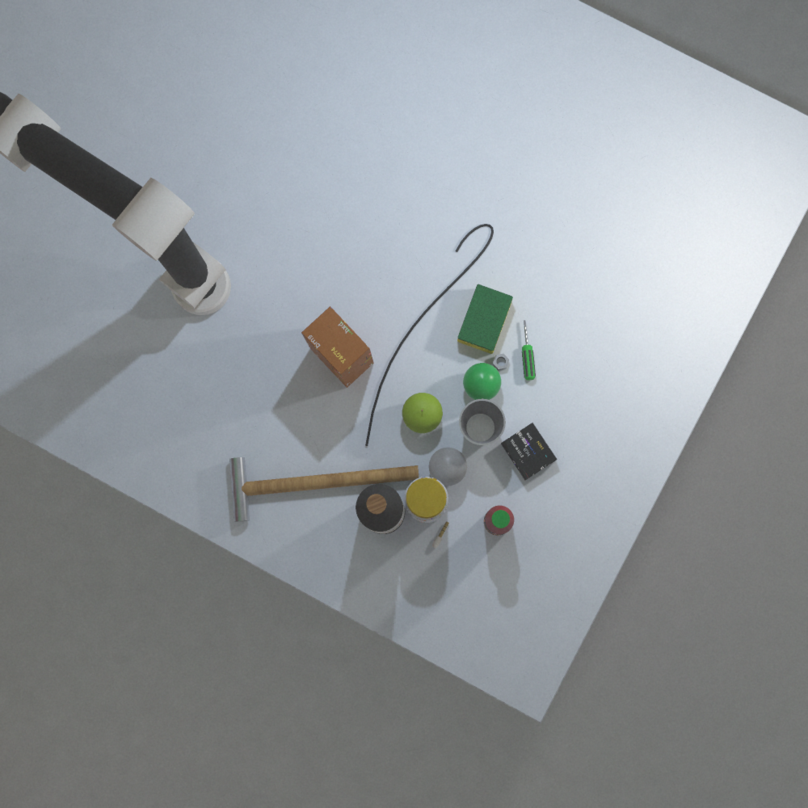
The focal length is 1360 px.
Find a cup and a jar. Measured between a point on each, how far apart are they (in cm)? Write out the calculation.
Cup: pixel (481, 422), depth ≈ 238.3 cm
Jar: pixel (426, 499), depth ≈ 224.1 cm
Offset across the image ≈ 16.1 cm
Depth offset = 238.3 - 224.1 = 14.2 cm
Straight-line distance = √(offset across the image² + depth offset²) = √(16.1² + 14.2²) = 21.5 cm
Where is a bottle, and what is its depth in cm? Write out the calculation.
Pixel: (380, 509)
Opposite edges: (362, 491), (398, 527)
Size in pixels = √((398 - 362)² + (527 - 491)²) = 51 px
True size ≈ 8.4 cm
Distance from the camera = focal length · true size / size in pixels = 1360 · 8.4 / 51 = 224.0 cm
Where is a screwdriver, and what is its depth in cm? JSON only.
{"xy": [528, 358], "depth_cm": 238.0}
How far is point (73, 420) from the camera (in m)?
2.403
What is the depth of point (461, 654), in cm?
233.9
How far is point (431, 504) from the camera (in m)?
2.240
